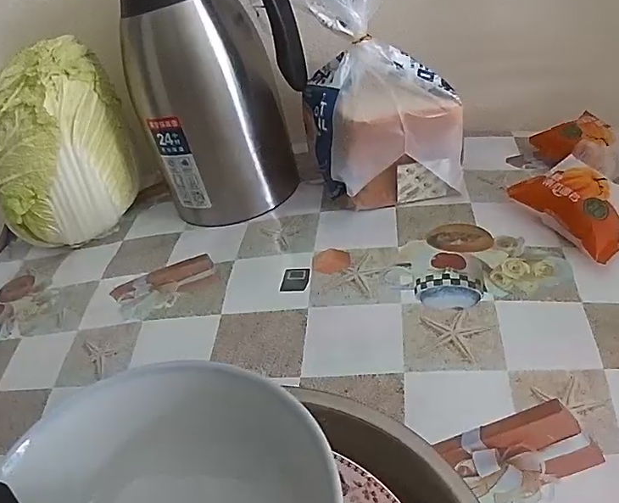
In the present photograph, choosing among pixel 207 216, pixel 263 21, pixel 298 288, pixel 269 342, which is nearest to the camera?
pixel 269 342

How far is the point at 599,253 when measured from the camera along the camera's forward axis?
0.35m

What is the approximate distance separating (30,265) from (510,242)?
0.48 metres

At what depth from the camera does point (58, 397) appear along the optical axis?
356mm

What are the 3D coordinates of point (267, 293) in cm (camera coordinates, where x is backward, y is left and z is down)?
(-39.5, 3.2, 3.2)

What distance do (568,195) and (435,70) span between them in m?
0.21

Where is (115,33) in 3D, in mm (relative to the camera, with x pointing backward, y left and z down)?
(-515, 201, -255)

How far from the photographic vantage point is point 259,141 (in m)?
0.46

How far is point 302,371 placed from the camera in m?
0.33

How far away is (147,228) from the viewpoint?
518mm

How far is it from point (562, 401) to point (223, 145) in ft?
1.08

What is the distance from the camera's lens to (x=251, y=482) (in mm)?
141

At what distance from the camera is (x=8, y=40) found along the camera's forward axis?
0.51 m

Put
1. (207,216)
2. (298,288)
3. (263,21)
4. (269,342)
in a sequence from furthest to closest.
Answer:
(207,216) > (263,21) > (298,288) > (269,342)

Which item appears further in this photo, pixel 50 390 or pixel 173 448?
pixel 50 390

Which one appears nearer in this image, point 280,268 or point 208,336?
point 208,336

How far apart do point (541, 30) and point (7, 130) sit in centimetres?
51.6

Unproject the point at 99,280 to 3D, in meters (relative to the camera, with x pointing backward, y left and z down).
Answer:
(-0.461, 0.194, 0.019)

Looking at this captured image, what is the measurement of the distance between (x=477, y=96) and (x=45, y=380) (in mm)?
502

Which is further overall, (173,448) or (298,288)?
(298,288)

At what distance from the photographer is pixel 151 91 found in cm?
42.4

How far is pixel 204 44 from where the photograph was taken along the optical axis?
405mm

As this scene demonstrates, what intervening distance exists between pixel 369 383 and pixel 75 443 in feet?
0.66
